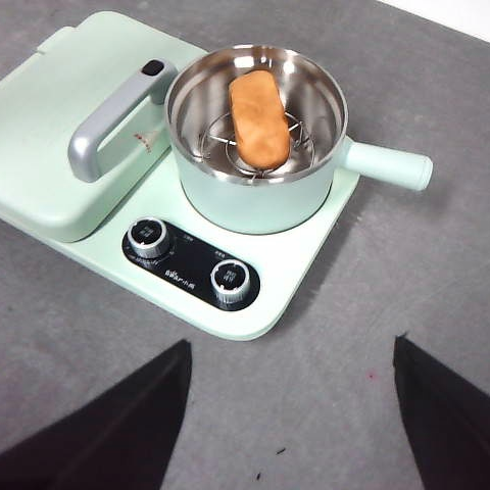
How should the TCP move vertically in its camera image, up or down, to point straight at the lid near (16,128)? up
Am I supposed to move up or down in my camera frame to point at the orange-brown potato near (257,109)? up
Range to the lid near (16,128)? 42.9 cm
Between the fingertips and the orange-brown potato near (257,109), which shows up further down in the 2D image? the fingertips
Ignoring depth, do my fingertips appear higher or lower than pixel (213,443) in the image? higher
